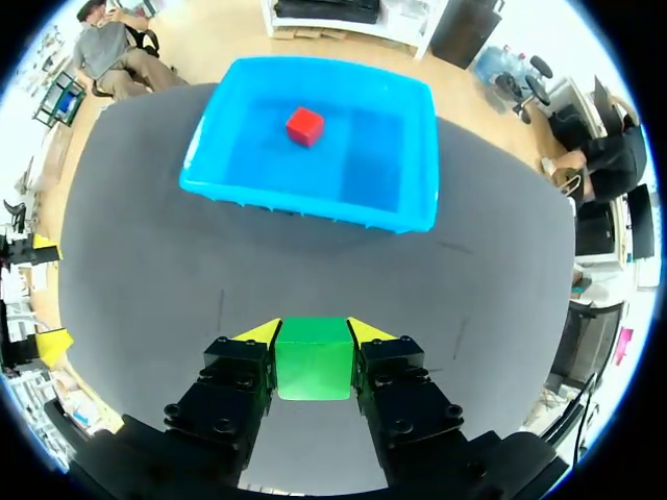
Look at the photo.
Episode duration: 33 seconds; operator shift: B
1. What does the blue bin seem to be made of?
It seems to be made of plastic.
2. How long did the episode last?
33 seconds
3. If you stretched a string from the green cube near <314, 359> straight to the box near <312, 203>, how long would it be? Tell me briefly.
Best guess: 11.2 cm.
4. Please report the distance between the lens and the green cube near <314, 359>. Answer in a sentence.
I'd estimate 8.7 cm.
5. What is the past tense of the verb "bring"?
Brought
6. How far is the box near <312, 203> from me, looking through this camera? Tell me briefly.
16.5 cm, roughly.
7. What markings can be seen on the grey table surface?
There are a few thin, dark straight lines on it.
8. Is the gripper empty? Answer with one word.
No
